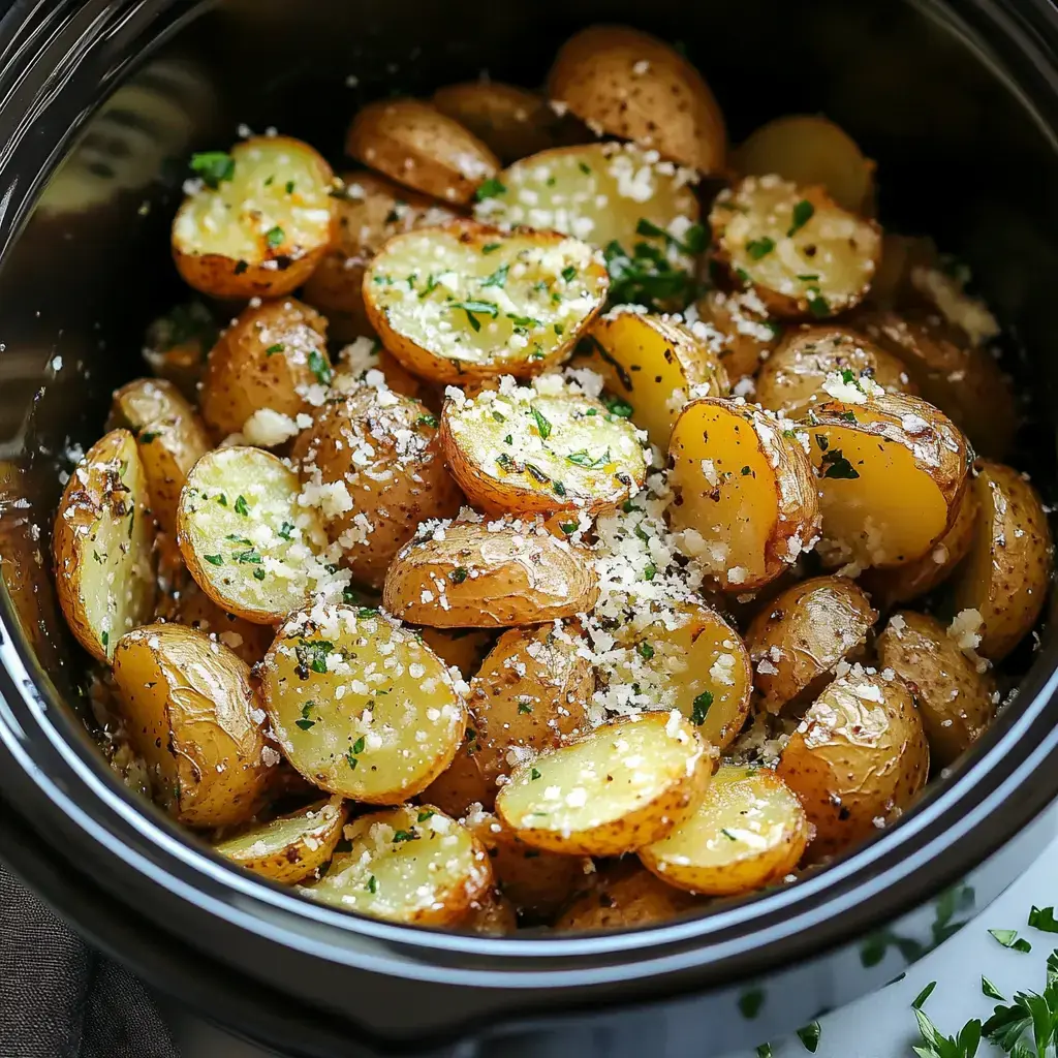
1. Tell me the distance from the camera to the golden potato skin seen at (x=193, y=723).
39.0 cm.
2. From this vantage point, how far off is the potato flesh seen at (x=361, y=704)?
40.0 cm.
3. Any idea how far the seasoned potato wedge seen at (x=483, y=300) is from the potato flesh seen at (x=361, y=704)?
9.8 cm.
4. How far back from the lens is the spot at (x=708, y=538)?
42.1 cm.
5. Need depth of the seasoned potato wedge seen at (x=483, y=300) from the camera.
44.1 cm.
